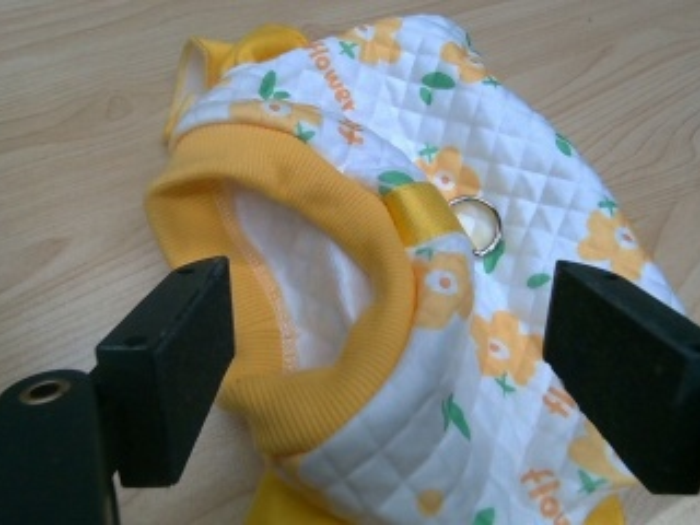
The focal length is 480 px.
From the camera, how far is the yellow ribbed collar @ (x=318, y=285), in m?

Maybe 0.157 metres.

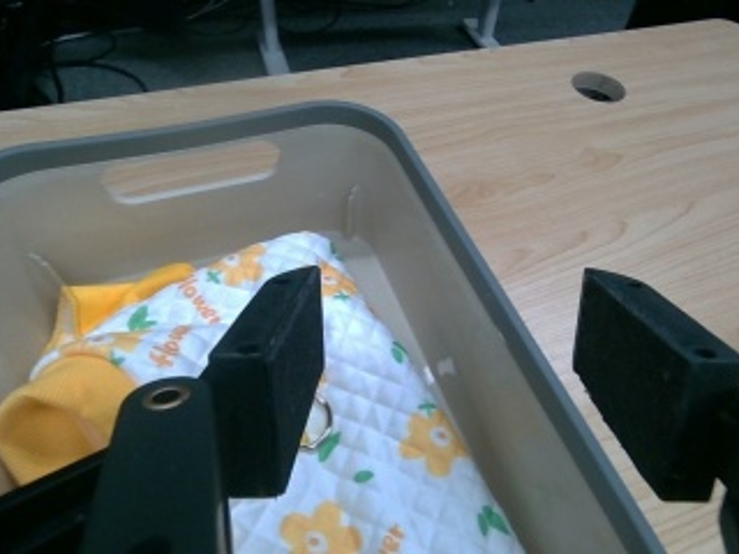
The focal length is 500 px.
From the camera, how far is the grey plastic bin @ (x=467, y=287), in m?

Maybe 0.202 metres.

